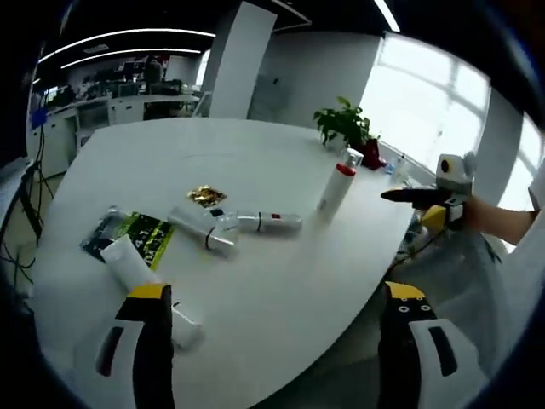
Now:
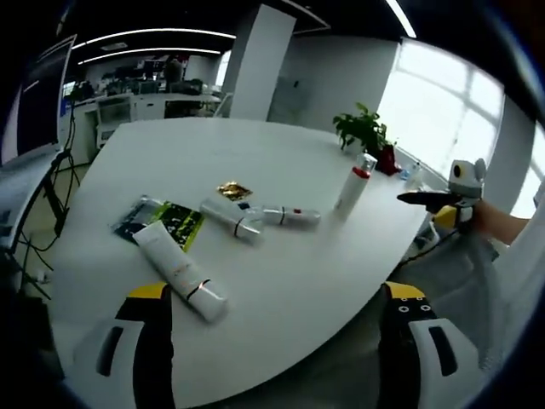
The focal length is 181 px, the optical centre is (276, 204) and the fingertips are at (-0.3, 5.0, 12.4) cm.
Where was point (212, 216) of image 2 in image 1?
[181, 226]
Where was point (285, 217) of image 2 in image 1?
[262, 224]
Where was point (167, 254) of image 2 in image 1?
[133, 273]
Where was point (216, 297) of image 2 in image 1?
[189, 321]
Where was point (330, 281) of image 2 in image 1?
[316, 293]
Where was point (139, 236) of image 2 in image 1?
[106, 253]
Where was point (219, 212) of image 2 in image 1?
[188, 223]
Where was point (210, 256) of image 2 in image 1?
[180, 274]
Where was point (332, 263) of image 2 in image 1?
[318, 272]
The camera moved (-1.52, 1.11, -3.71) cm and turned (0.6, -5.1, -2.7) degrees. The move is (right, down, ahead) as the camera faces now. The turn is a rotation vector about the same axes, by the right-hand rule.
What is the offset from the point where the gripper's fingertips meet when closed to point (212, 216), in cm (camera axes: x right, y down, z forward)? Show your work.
Match in image 1: (181, 226)
Lens distortion: too large to triangulate
Depth by eye ≈ 30.5 cm
Right of the camera ≈ -11.3 cm
Down from the camera ≈ 2.0 cm
From the fingertips = (right, down, depth) − fingertips = (-11.3, 2.0, 30.5) − (-0.3, 5.0, 12.4) = (-11.0, -3.0, 18.1) cm
Would closing now pinch that exact spot? no
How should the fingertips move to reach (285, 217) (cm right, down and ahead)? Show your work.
Match in image 1: (262, 224)
Lens distortion: small
Without the rotation = (262, 224) rotated by (-0.6, 5.1, 2.7) degrees = (277, 226)
Shift in y = 226 − 217 = 9 px, too small to triangulate
Depth by eye ≈ 35.1 cm
Right of the camera = (x − centre x) × depth / focal length = (285 − 276) × 35.1 / 181 = 1.7 cm
Down from the camera = (y − centre y) × depth / focal length = (217 − 204) × 35.1 / 181 = 2.5 cm
From the fingertips = (right, down, depth) − fingertips = (1.7, 2.5, 35.1) − (-0.3, 5.0, 12.4) = (2.0, -2.5, 22.7) cm
Would closing now pinch that exact spot? no
